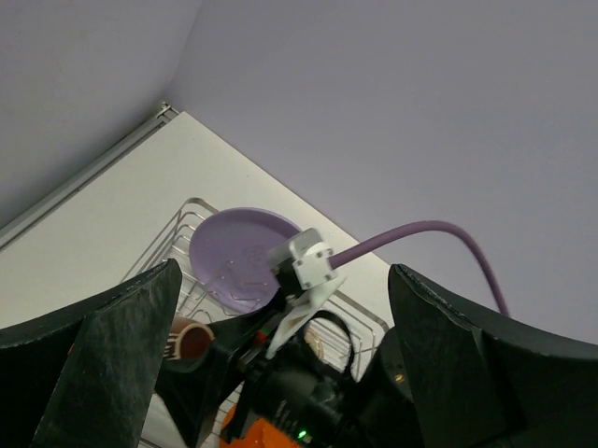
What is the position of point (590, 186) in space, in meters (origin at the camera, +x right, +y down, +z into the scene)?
(0.529, -0.073, 0.654)

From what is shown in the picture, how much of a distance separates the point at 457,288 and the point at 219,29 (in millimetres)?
787

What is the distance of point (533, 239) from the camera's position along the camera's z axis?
75.6cm

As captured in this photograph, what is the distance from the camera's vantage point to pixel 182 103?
0.791 metres

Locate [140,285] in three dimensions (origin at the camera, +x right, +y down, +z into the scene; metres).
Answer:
(-0.049, 0.018, 0.115)

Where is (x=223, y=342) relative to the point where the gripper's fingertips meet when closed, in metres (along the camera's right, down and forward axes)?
(-0.040, 0.054, 0.076)

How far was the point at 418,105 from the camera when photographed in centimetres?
65.2

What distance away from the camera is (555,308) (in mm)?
855

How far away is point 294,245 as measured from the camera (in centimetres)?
22.2

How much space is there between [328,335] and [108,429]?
621 millimetres

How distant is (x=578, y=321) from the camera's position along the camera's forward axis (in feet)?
2.819

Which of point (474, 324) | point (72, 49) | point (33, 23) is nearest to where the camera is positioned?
point (474, 324)

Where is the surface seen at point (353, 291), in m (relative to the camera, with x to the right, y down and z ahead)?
(0.121, 0.141, 0.792)

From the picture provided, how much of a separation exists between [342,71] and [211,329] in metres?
0.519

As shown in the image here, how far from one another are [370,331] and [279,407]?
541 millimetres

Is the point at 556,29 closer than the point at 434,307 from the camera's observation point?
No

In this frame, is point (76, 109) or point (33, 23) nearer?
point (33, 23)

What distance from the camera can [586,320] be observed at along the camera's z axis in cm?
85.3

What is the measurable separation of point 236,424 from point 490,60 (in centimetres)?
62.0

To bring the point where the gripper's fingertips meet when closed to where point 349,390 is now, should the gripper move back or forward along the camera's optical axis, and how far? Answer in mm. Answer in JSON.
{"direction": "forward", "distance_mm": 89}

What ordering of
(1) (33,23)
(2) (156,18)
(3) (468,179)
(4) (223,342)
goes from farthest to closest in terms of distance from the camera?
1. (3) (468,179)
2. (2) (156,18)
3. (1) (33,23)
4. (4) (223,342)

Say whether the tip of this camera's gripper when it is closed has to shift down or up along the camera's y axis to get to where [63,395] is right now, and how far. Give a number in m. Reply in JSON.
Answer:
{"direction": "down", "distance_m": 0.018}

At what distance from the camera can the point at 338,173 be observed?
791mm

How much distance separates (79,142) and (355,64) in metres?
0.472

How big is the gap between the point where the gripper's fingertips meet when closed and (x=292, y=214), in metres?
0.671

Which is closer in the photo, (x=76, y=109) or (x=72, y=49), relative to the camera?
(x=72, y=49)

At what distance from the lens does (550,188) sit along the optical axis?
2.220 ft
